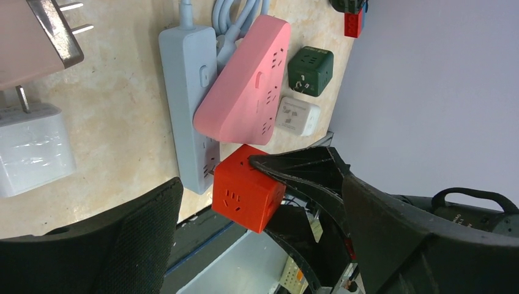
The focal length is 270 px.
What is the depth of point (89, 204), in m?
0.22
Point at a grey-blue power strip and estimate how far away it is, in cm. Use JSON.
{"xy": [186, 92], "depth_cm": 22.0}
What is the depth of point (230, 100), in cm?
23.1
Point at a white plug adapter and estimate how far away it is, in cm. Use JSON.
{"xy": [33, 150], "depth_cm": 14.9}
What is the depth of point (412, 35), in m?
0.67
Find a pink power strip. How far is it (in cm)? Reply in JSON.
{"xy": [245, 85], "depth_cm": 23.3}
